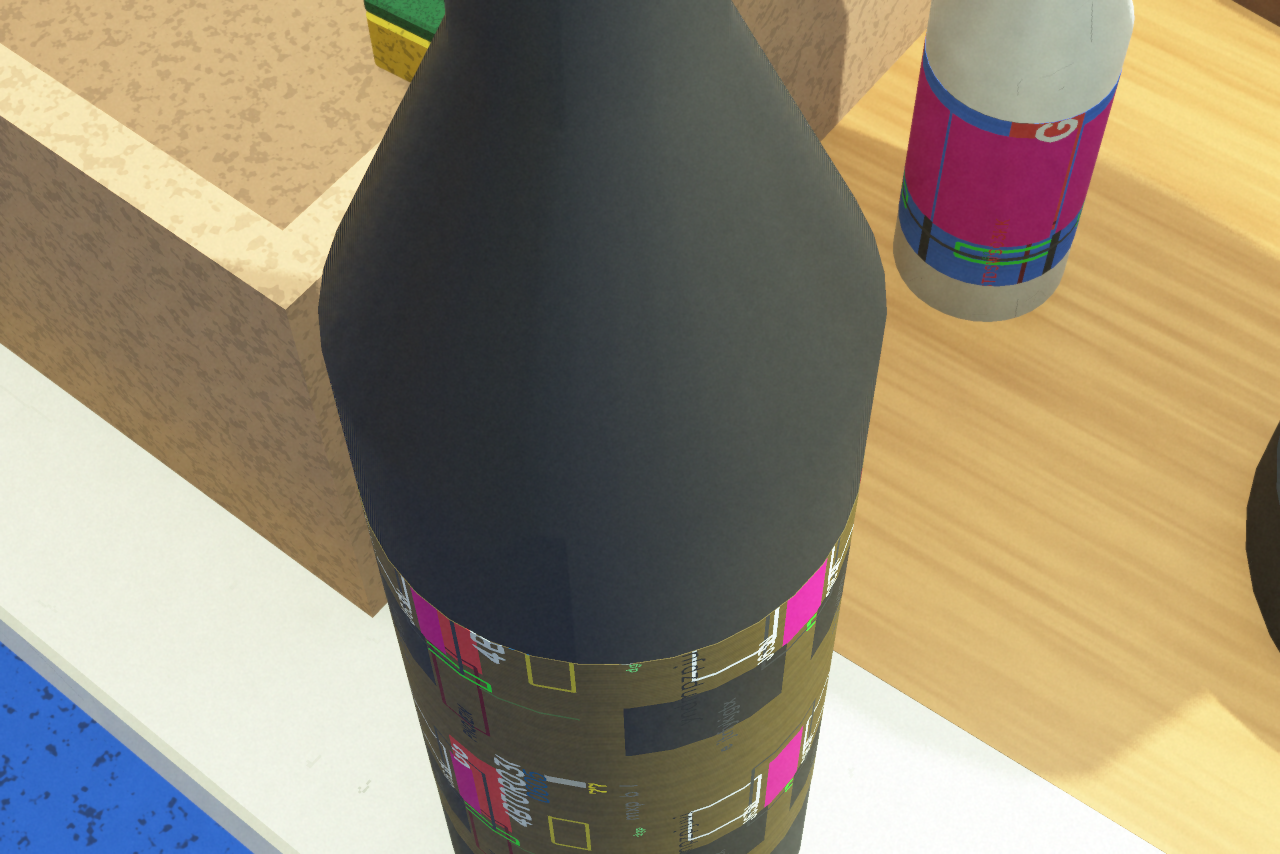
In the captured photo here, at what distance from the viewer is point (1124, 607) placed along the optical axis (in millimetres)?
446

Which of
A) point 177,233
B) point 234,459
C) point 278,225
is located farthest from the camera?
point 278,225

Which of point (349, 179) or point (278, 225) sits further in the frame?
point (278, 225)

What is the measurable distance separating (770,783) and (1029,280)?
0.181 metres

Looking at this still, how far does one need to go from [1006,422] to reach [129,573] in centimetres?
20.8

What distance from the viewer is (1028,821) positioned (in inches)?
16.51

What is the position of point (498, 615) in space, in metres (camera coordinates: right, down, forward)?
(-0.019, 0.026, 0.269)

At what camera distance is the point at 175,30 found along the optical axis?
1.765 feet

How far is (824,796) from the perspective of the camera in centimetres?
42.3

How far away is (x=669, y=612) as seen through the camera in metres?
0.264

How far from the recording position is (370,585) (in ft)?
1.430

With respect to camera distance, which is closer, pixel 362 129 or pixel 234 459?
pixel 234 459

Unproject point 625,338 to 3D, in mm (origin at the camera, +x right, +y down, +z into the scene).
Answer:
(-2, -10, 228)

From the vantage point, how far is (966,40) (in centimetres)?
41.6

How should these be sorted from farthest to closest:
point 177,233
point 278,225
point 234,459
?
point 278,225
point 234,459
point 177,233

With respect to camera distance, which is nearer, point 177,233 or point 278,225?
point 177,233

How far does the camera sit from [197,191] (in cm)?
35.9

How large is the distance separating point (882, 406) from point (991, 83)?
0.295 ft

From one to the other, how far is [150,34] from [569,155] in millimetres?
354

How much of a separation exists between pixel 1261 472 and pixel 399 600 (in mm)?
232

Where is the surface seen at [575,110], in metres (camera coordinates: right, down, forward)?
(-0.007, -0.034, 0.210)

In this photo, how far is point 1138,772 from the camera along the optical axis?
0.425 m

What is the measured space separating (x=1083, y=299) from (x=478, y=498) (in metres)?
0.281
